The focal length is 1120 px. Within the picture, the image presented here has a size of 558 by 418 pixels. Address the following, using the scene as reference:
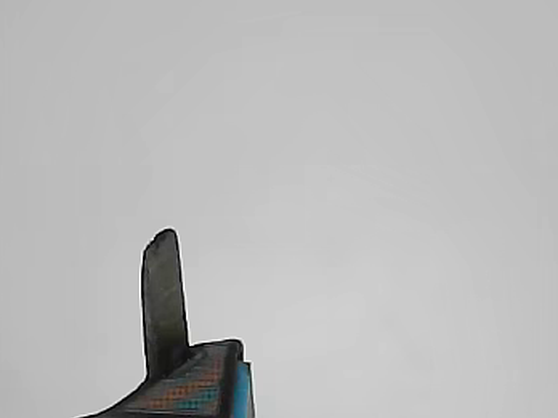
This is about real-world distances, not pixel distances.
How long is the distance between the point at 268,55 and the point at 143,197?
0.056m

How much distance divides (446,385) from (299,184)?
6.8cm

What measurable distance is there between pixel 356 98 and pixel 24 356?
0.387ft

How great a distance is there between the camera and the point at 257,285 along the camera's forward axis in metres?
0.293

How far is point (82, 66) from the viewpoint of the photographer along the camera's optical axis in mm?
323

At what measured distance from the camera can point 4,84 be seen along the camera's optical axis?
1.058ft

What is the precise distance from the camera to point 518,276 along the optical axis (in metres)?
0.290

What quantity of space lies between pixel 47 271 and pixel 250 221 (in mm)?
58

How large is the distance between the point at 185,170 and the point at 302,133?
0.112ft

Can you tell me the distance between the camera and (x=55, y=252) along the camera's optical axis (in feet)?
0.984

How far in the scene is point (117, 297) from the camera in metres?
0.294

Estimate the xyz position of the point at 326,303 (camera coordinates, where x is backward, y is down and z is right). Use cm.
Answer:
(-29.0, 2.5, 1.2)

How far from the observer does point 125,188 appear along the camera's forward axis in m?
0.306

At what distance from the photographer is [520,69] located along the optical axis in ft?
1.027

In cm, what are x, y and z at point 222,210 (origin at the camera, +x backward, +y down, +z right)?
(-30.2, 0.0, -1.5)

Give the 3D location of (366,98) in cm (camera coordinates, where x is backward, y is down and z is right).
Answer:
(-31.3, -3.1, 2.5)

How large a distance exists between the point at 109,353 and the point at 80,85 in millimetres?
82

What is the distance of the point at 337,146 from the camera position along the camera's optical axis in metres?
0.307
